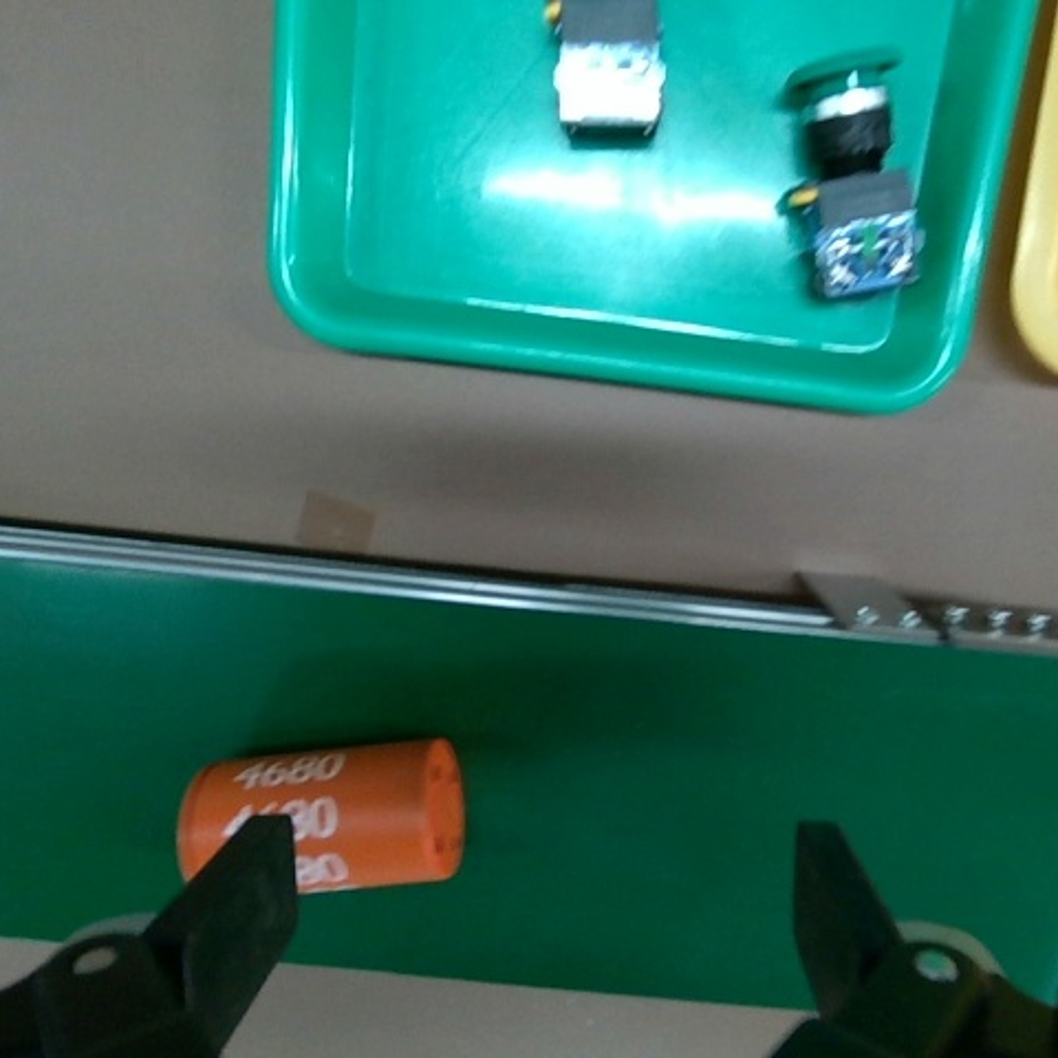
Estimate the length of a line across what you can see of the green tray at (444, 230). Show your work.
Actual span: about 25.1 cm
Edges: (272, 206), (992, 206)
Span in the image = 992 - 272 = 720 px
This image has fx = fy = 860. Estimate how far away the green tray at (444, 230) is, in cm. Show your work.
Distance = focal length * actual span / span in the image = 860 * 25.1 / 720 = 30.0 cm
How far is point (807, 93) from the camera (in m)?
0.30
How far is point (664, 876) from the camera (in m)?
0.30
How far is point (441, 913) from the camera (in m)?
0.31
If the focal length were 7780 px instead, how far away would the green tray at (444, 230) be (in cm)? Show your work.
Distance = focal length * actual span / span in the image = 7780 * 25.1 / 720 = 271.2 cm
